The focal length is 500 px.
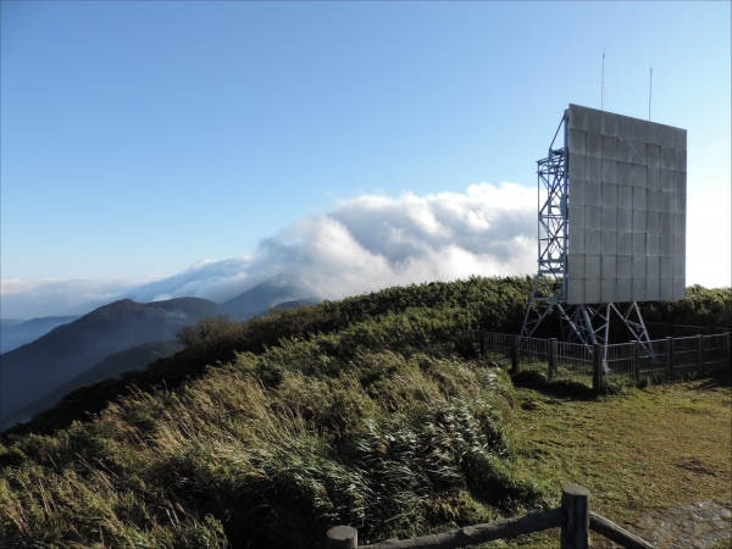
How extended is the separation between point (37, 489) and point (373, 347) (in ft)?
32.3

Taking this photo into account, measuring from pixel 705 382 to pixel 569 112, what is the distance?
8.96 meters

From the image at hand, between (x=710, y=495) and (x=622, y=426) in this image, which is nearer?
(x=710, y=495)

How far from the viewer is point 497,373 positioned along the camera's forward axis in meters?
12.0

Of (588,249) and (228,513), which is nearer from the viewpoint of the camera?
(228,513)

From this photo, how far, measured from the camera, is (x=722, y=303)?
67.6ft

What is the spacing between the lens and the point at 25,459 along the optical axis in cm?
860

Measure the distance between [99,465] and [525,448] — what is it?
6.53 metres

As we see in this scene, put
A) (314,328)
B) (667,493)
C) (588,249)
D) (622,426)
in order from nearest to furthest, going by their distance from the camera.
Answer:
1. (667,493)
2. (622,426)
3. (588,249)
4. (314,328)

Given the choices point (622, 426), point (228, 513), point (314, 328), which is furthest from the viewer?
point (314, 328)

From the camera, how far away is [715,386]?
1433 cm

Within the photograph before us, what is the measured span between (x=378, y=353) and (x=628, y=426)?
18.9ft

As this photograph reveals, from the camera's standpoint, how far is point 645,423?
1042 centimetres

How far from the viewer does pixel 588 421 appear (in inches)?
409

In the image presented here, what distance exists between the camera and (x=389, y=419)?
23.5 ft

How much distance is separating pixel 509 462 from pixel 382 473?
2365mm

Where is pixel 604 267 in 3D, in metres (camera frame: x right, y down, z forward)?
(7.93, -0.22, 16.69)

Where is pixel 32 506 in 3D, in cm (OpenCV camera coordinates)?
(-332, 231, 500)

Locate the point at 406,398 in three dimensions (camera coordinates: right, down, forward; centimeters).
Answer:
(68, 207, 838)

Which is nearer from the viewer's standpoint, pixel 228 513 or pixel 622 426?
pixel 228 513

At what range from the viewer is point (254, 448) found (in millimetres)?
5840

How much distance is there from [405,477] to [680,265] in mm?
17513

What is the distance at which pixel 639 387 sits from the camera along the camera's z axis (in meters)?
13.6
